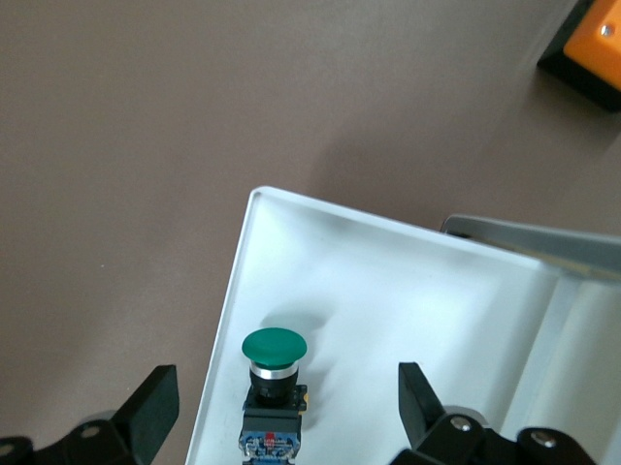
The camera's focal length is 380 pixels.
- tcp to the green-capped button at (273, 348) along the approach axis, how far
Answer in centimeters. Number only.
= 5.0
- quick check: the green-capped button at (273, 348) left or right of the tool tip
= left
